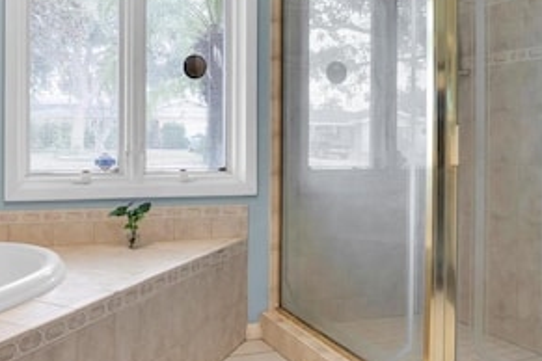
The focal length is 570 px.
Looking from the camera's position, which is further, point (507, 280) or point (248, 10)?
point (248, 10)

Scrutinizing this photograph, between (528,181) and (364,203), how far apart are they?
628 mm

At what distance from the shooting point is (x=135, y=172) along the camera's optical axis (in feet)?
9.22

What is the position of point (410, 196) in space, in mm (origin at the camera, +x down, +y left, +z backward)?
(48, -488, -2251)

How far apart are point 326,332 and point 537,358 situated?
862 mm

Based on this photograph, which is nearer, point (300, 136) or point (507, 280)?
point (507, 280)

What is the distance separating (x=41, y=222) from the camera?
2594 mm

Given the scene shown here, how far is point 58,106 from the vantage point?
267 centimetres

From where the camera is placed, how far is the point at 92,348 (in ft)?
6.08

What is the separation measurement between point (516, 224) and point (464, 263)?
255mm

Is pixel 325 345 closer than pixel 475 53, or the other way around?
pixel 475 53

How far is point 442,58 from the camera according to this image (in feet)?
6.75

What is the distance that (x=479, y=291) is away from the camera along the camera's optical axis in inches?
86.9

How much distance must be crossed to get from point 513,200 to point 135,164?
1623mm

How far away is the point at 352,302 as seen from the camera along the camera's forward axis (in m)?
2.63

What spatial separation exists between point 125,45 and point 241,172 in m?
0.89

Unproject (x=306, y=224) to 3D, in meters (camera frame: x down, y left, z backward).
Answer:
(0.21, -0.15, -2.96)

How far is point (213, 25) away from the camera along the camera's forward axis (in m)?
3.00

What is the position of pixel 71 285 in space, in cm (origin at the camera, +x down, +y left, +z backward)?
(38, 72, -200)

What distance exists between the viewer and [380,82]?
7.96ft

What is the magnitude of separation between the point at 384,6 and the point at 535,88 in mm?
615
